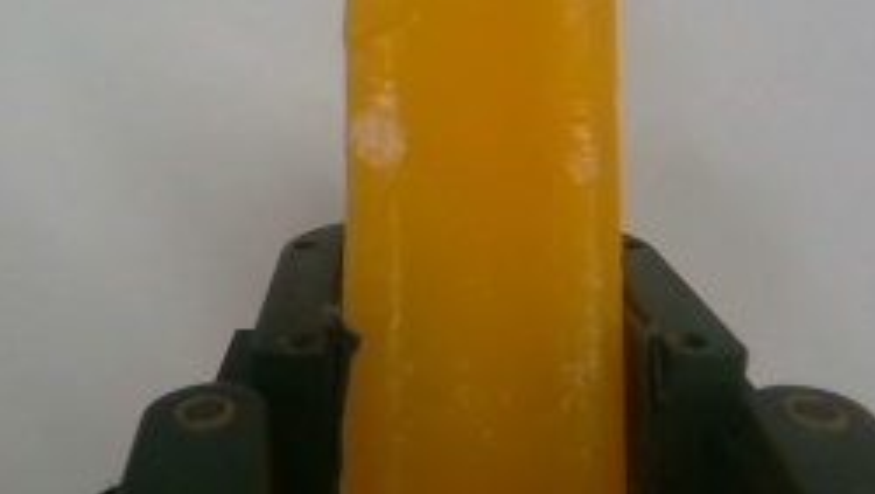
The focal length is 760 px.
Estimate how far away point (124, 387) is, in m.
0.188
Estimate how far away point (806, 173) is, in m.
0.202
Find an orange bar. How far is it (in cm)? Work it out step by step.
Position in the image: (484, 432)
Opposite edges: (344, 266), (617, 266)
Size in the image = 617 − 344 = 273 px
Physical size ≈ 3.0 cm
Depth = focal length × physical size / size in the image = 760 × 3.0 / 273 = 8.4 cm
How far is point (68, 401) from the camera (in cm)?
18.7
